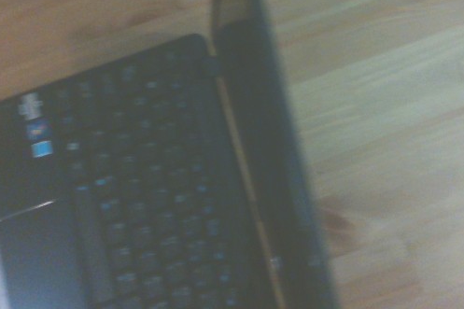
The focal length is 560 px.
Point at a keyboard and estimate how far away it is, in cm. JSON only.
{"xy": [155, 250], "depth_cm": 41.2}
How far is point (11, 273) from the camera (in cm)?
40.0
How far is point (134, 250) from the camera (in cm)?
41.3
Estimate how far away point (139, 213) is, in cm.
41.7
